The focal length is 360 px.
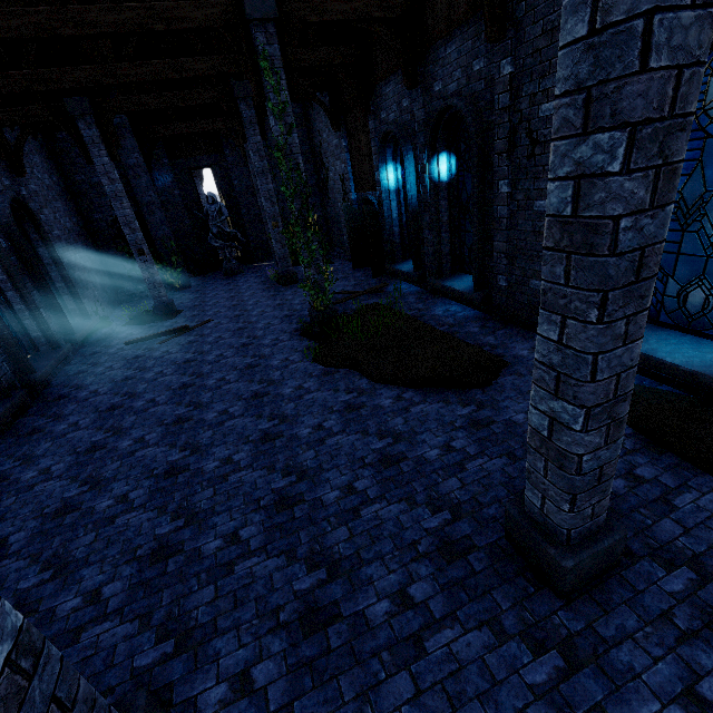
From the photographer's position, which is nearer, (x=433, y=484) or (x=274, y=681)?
(x=274, y=681)

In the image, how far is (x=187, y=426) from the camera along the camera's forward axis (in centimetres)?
661

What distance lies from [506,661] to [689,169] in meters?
6.19

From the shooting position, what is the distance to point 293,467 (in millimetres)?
5180

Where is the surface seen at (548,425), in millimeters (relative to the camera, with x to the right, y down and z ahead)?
(1467, 523, 2721)

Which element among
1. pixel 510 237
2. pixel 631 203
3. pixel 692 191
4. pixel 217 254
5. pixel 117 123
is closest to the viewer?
pixel 631 203

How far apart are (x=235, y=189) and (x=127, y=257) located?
6803mm

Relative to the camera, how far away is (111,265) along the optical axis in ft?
54.8

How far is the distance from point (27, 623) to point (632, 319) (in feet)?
12.8

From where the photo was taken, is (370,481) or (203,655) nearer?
(203,655)

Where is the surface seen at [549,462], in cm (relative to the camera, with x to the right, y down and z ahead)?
(154, 85, 283)

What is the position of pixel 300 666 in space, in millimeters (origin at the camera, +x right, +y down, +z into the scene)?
(-475, 2618, 3008)

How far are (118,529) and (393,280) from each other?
430 inches

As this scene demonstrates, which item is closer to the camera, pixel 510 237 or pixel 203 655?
pixel 203 655

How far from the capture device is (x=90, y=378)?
31.0 ft

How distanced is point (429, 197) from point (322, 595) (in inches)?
372

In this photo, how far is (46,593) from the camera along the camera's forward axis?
4.01 m

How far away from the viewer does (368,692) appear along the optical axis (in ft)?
9.14

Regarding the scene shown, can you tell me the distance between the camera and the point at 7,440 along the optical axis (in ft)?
23.7

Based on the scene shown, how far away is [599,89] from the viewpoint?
67.9 inches

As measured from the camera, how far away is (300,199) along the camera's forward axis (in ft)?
28.1

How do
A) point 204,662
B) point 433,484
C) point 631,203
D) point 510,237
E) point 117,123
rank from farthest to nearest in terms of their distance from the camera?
1. point 117,123
2. point 510,237
3. point 433,484
4. point 204,662
5. point 631,203

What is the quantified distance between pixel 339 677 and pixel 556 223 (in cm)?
375
